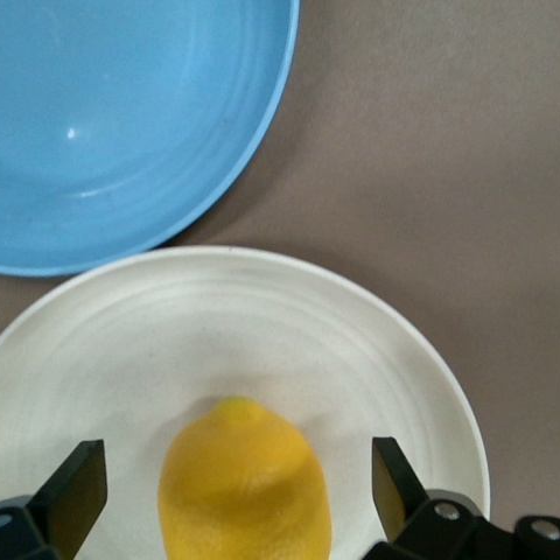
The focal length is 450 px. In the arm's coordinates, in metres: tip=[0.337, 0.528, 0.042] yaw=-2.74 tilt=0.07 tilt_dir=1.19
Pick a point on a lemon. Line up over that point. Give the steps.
Lemon: at (243, 484)
Going straight down, the gripper lands at: (240, 440)
Offset right in the image ≈ 0.002 m
Offset up in the image ≈ -0.011 m
Image right, in the arm's axes = (cos(yaw), sin(yaw)) = (cos(-2.74), sin(-2.74)) = (-0.920, -0.391)
Image up, in the arm's axes = (-sin(yaw), cos(yaw)) = (0.391, -0.920)
Move = offset right · image right + offset up · image up = 0.002 · (-0.920, -0.391) + (-0.011) · (0.391, -0.920) = (-0.006, 0.009) m
Goal = tip + move = (0.337, 0.528) + (-0.006, 0.009) = (0.331, 0.537) m
Distance to move = √((-0.006)² + 0.009²) = 0.011 m
Lined up already (within 0.02 m)? 0.011 < 0.02, so yes
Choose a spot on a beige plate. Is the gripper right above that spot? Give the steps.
Beige plate: at (208, 314)
Going straight down, the gripper lands at: (240, 440)
Offset right in the image ≈ -0.016 m
Offset up in the image ≈ 0.042 m
Image right, in the arm's axes = (cos(yaw), sin(yaw)) = (cos(-2.74), sin(-2.74)) = (-0.920, -0.391)
Image up, in the arm's axes = (-sin(yaw), cos(yaw)) = (0.391, -0.920)
Move = offset right · image right + offset up · image up = -0.016 · (-0.920, -0.391) + 0.042 · (0.391, -0.920) = (0.031, -0.032) m
Goal = tip + move = (0.337, 0.528) + (0.031, -0.032) = (0.368, 0.496) m
Distance to move = √(0.031² + (-0.032)²) = 0.045 m
Lined up (within 0.02 m)? 0.045 ≥ 0.02, so no
